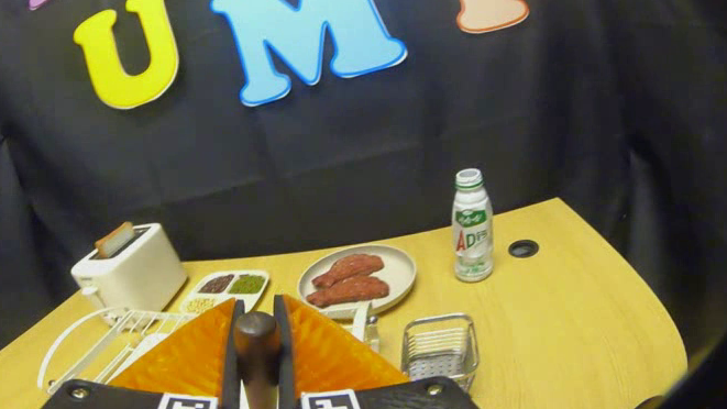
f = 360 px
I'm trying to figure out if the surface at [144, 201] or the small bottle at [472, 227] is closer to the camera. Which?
the small bottle at [472, 227]
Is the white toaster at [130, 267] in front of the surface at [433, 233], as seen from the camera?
yes
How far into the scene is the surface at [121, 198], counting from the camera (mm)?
769 millimetres
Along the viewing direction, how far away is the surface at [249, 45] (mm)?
644 millimetres
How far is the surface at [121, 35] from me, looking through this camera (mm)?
618 millimetres
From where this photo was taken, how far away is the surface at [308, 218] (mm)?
777 millimetres
